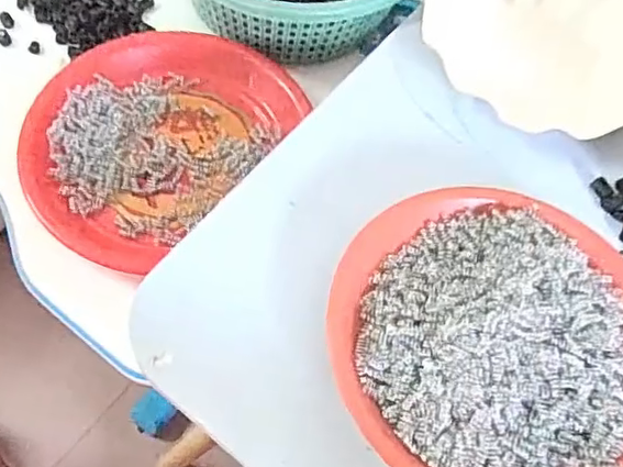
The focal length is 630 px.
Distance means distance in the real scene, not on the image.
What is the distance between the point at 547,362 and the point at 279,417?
15.3cm

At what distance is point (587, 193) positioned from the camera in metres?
0.457

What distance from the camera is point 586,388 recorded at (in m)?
0.366

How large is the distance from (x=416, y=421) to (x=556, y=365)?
90mm

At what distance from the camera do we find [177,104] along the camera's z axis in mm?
521

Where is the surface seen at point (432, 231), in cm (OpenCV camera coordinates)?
(7.4, -0.1, 40.3)

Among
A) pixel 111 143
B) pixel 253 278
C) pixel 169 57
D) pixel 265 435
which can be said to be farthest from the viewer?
pixel 169 57

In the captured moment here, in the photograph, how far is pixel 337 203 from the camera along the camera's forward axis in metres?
0.421

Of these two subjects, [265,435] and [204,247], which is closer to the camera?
[265,435]

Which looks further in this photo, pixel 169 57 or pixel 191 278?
pixel 169 57

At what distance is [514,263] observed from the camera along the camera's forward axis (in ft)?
1.260

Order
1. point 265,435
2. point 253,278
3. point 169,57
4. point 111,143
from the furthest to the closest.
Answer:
point 169,57 → point 111,143 → point 253,278 → point 265,435

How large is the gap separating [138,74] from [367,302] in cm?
29.9

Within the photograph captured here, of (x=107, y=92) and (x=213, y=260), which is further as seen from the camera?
(x=107, y=92)

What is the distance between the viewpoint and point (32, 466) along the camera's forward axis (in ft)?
3.023

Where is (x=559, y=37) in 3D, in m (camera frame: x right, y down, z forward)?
(0.189, -0.150, 0.515)

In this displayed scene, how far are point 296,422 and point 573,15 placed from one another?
1.277ft

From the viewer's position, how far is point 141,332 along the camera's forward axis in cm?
35.2

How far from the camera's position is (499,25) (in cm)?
50.8

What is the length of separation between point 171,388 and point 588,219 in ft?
0.980

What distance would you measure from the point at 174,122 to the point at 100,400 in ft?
1.979

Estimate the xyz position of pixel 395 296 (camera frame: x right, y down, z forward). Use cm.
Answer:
(4.8, 3.7, 37.7)

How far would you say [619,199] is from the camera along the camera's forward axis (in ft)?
1.495
